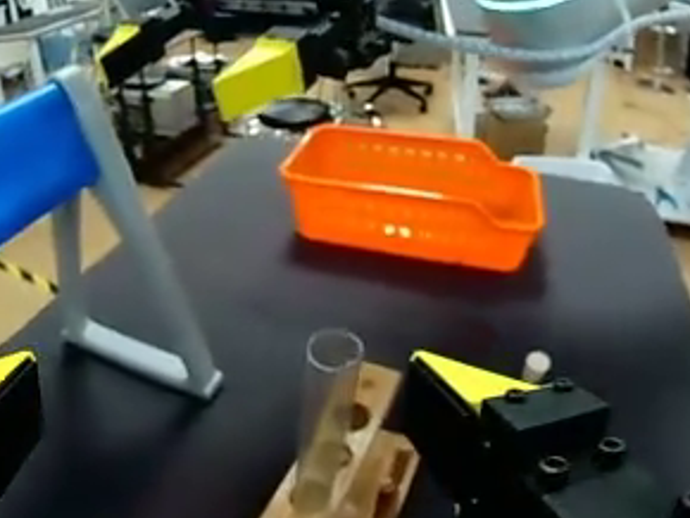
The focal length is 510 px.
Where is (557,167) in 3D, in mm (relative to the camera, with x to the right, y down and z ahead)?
(847, -316, 1837)

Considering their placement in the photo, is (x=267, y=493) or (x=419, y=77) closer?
(x=267, y=493)

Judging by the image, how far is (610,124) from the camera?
297.0 cm

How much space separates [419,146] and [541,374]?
1.105ft

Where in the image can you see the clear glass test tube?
[327, 417]

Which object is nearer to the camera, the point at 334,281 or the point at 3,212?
the point at 3,212

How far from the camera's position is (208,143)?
8.507 feet

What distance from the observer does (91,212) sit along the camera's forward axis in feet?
6.72

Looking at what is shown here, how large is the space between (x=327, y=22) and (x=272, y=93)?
0.169ft

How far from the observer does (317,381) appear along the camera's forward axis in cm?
18.0

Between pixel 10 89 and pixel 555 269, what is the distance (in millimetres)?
4650

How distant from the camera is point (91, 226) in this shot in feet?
6.40

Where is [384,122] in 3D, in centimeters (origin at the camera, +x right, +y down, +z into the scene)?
(23.8, -75.9, 279.2)

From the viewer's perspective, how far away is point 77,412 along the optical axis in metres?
0.37

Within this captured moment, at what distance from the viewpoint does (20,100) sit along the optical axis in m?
0.23

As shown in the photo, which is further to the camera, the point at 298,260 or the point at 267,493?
the point at 298,260

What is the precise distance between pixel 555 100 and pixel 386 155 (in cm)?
311.3

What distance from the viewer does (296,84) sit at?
0.21 meters
